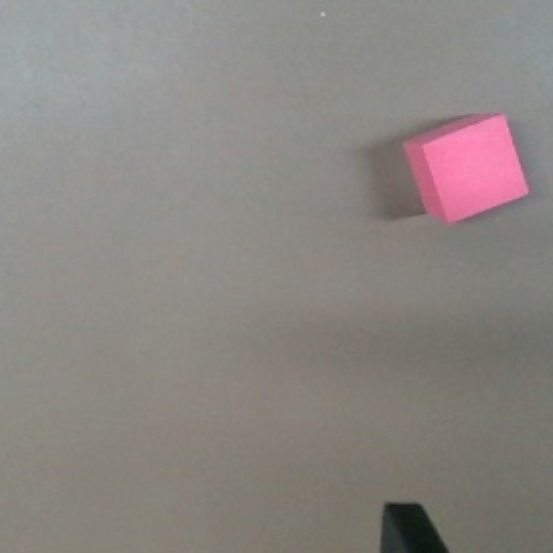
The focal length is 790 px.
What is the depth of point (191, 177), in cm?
60.7
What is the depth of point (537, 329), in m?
0.615
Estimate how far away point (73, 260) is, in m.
0.622
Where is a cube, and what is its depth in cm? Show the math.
Pixel: (466, 169)
Edges: (451, 124), (483, 212)
Size in the image = √((483 - 451)² + (212 - 124)²) = 94 px
Real size ≈ 6.5 cm
Distance = focal length × real size / size in the image = 790 × 6.5 / 94 = 54.6 cm
